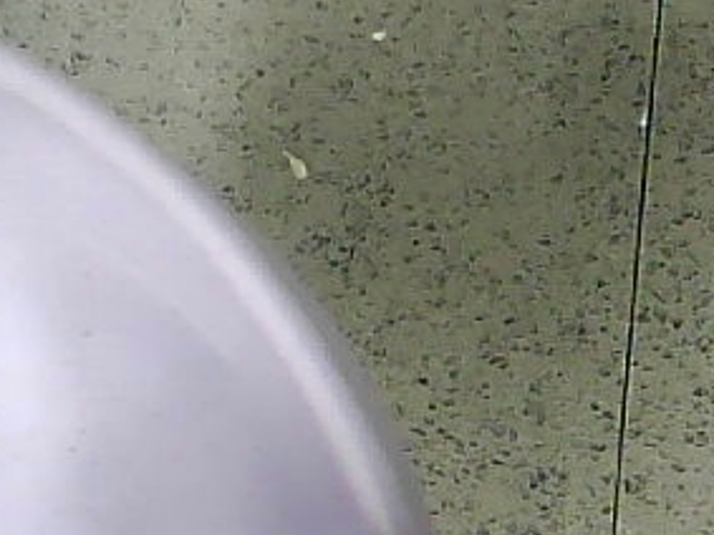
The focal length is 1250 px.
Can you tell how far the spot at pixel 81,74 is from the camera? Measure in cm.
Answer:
35.3 cm or so.
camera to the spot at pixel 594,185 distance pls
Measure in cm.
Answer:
I'd say 32.6 cm.
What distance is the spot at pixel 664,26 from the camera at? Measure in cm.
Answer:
About 33.8 cm from the camera.
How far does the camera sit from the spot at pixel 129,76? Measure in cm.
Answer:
The camera is 35.1 cm from the spot at pixel 129,76.
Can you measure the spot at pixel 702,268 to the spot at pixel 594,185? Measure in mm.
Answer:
~36 mm
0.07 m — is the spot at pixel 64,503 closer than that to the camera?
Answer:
nope
